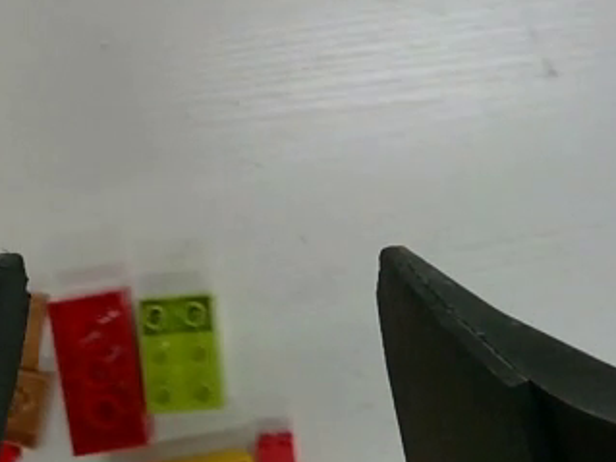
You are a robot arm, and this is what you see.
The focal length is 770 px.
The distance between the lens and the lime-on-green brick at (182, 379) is 31.0 centimetres.
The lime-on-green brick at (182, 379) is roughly 3.1 centimetres across.
